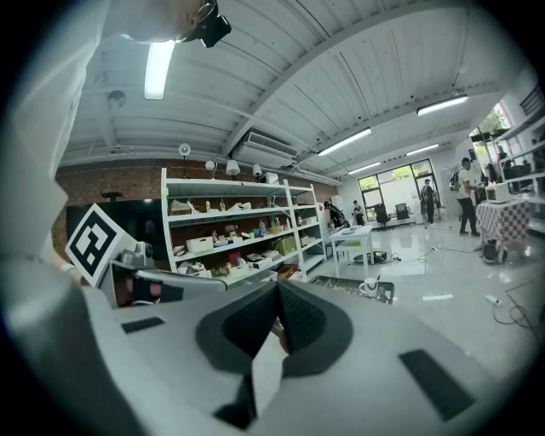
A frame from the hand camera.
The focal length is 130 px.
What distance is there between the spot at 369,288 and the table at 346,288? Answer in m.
0.21 metres.
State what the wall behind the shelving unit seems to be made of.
The wall seems to be made of brick.
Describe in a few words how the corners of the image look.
Dark, with rounded vignetting
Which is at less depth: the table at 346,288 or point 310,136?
The table at 346,288.
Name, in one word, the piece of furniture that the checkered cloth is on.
Table
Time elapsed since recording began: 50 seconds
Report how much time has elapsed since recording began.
50 seconds have elapsed since recording began.
